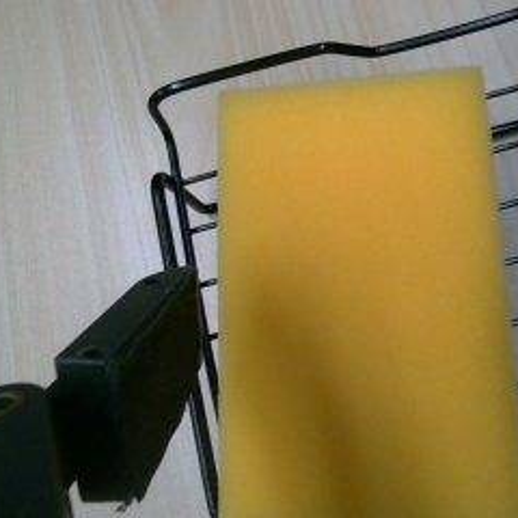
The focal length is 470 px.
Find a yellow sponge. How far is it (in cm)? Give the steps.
Pixel: (370, 419)
Opposite edges: (221, 293), (503, 293)
Span in the image = 503 - 221 = 282 px
Actual span ≈ 6.5 cm
Depth = focal length × actual span / span in the image = 470 × 6.5 / 282 = 10.8 cm
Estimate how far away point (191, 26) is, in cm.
20.7
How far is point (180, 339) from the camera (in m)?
0.082
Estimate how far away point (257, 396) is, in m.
0.106
